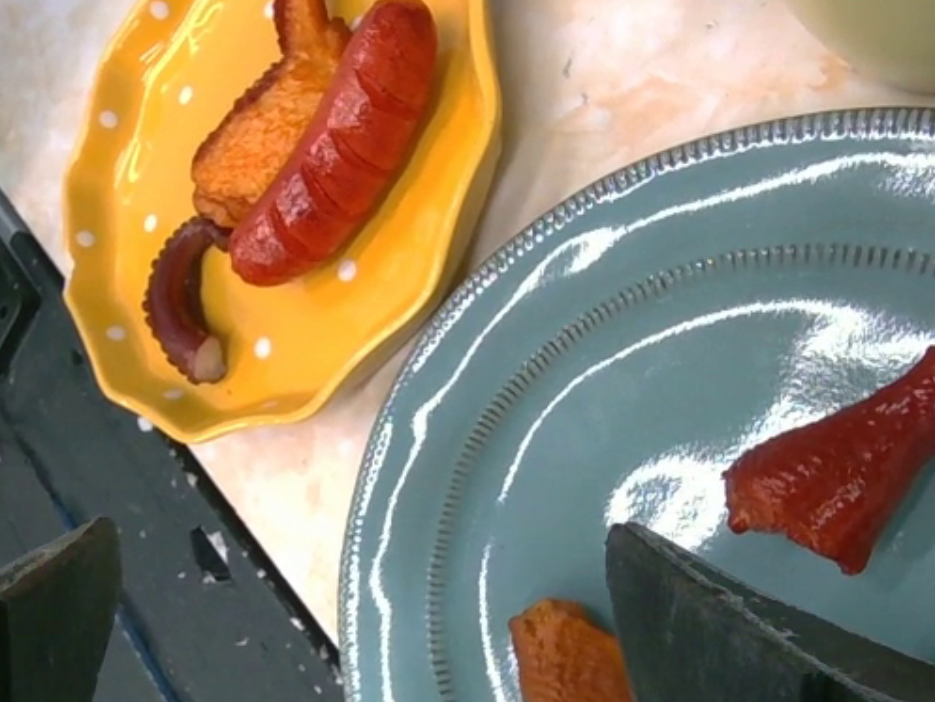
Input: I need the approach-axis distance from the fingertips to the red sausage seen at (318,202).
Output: 4.9 inches
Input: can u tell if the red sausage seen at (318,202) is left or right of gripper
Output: Left
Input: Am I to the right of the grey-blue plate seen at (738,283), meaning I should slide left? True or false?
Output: False
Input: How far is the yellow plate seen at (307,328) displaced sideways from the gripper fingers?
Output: 0.8 inches to the left
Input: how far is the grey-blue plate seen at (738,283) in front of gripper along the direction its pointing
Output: 2.6 inches
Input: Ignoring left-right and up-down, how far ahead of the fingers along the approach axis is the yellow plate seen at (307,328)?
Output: 4.5 inches
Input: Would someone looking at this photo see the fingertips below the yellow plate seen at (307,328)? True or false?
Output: True
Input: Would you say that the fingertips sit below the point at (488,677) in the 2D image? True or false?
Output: False
